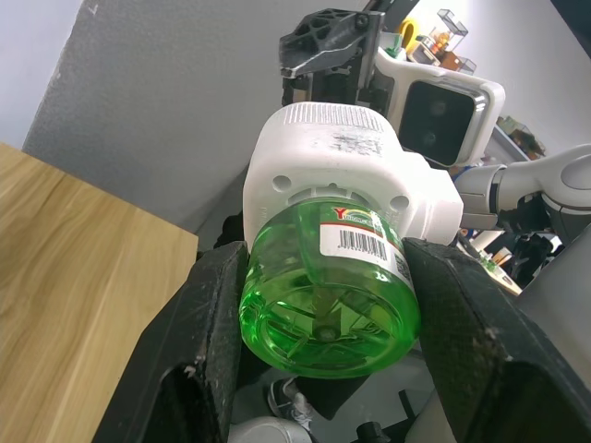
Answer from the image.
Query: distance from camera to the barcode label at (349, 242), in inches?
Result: ~3 in
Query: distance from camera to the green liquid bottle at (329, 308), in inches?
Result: ~3 in
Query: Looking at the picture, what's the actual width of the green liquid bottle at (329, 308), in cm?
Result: ~4 cm
